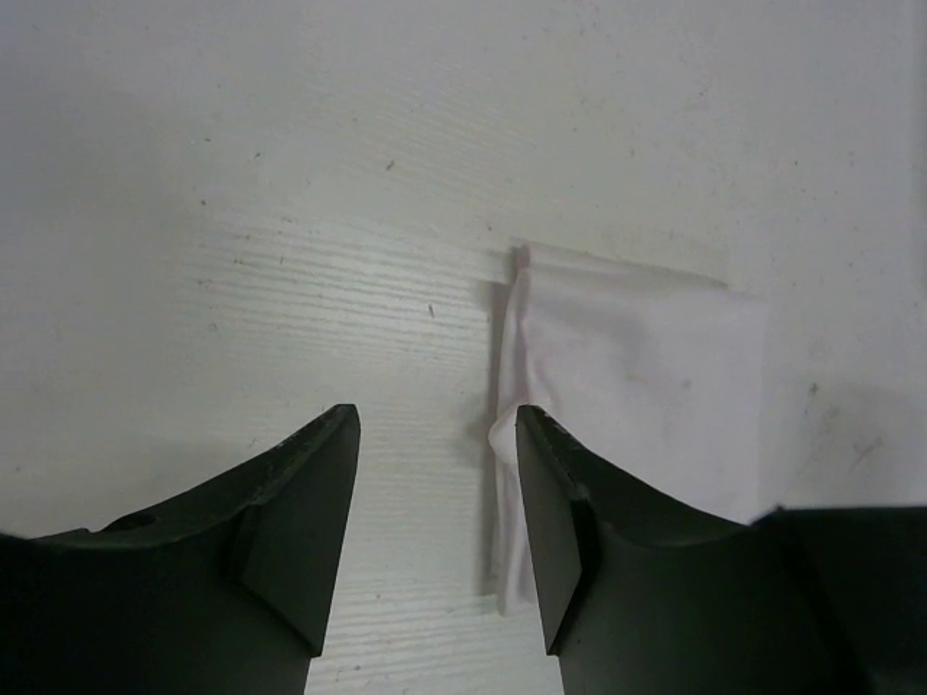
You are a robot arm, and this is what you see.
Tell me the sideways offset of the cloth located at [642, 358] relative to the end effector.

right: 10.9 centimeters

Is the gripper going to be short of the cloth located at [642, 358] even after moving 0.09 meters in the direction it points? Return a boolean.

true

